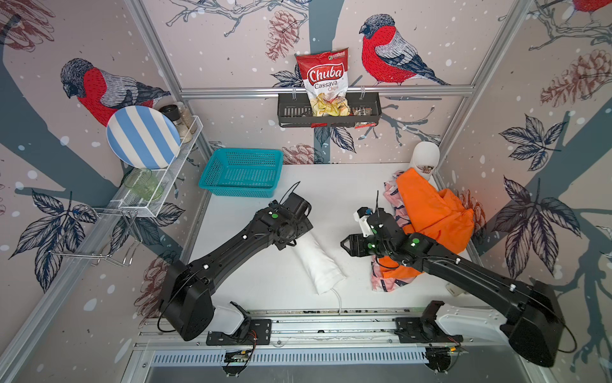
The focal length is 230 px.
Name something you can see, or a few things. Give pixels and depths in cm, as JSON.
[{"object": "black wire hanging basket", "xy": [295, 109], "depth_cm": 95.9}, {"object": "dark lid spice jar", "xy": [171, 110], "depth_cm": 80.5}, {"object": "red Chuba chips bag", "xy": [325, 74], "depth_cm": 81.1}, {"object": "beige spice jar", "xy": [187, 127], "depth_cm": 86.9}, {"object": "blue white striped plate", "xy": [145, 138], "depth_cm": 74.5}, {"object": "aluminium frame crossbar", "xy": [183, 90], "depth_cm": 94.0}]
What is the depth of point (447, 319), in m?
0.61
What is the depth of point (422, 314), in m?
0.69
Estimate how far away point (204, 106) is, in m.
1.01
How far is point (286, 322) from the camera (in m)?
0.78
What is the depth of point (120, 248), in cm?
69.3
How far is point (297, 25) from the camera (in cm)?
80.4
